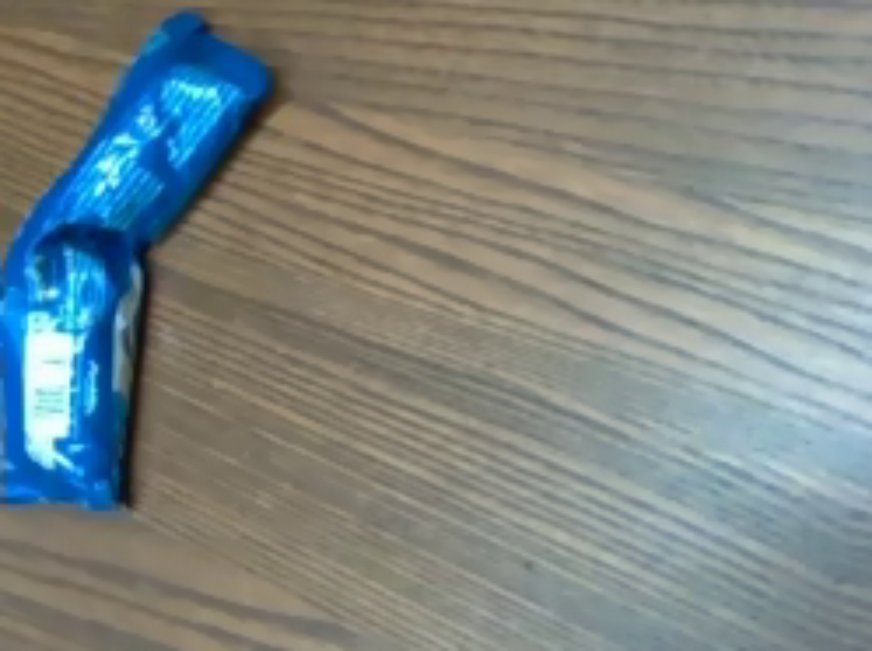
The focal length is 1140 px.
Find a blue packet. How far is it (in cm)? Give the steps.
Position in the image: (197, 82)
Opposite edges: (18, 503), (193, 15)
Size in the image = sqrt((193 - 18)^2 + (503 - 15)^2) = 518 px
Physical size ≈ 19.3 cm
Distance from the camera = focal length * physical size / size in the image = 1140 * 19.3 / 518 = 42.5 cm
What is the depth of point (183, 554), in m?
0.402
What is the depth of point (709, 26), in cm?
33.9
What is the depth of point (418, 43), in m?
0.384
